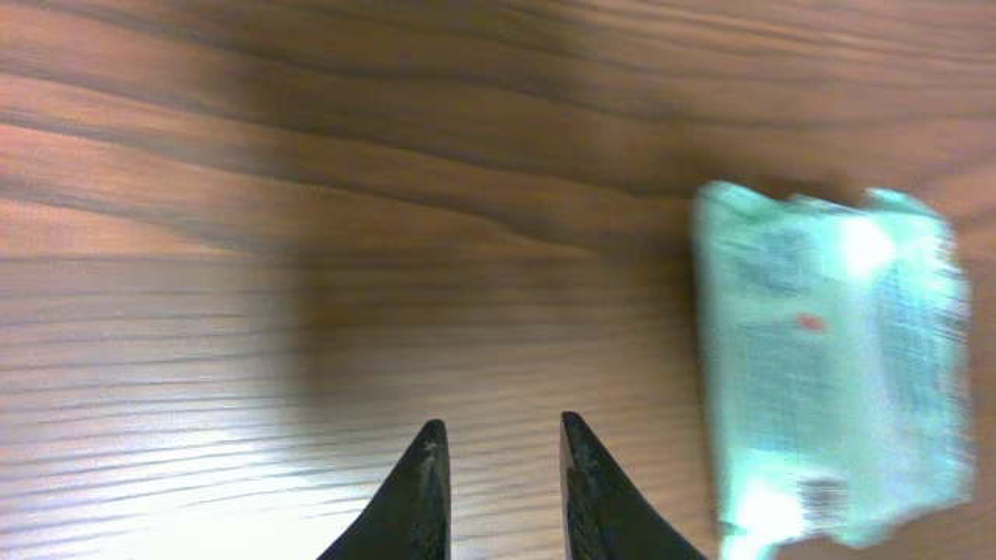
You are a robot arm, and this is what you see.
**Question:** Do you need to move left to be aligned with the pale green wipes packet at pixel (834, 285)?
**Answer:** nope

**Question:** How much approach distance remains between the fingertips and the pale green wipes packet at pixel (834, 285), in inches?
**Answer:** I'd say 2.7 inches.

